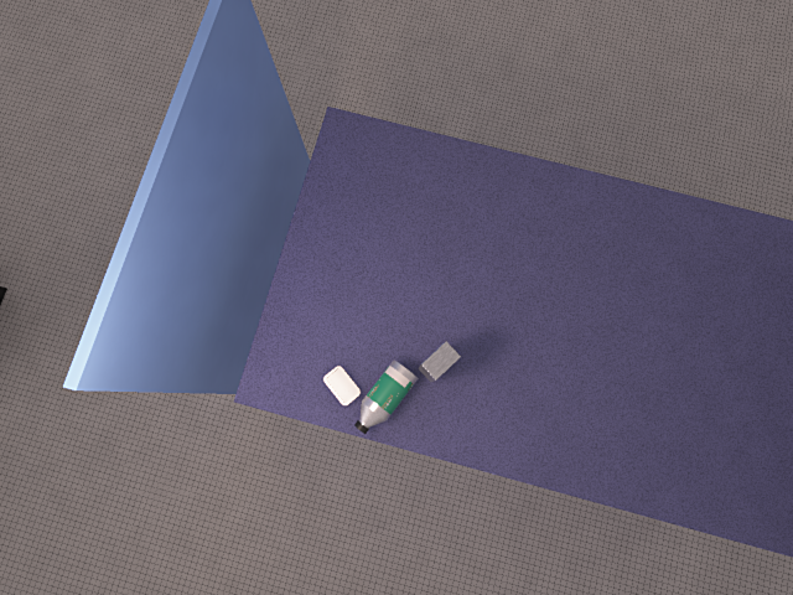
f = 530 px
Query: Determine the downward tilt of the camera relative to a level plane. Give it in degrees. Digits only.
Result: 79
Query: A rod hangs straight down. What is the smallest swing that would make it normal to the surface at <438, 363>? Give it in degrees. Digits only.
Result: 0
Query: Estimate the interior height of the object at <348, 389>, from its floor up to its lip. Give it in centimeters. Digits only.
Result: 0.8
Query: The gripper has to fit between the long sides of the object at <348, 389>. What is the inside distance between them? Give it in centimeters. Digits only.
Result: 3.8
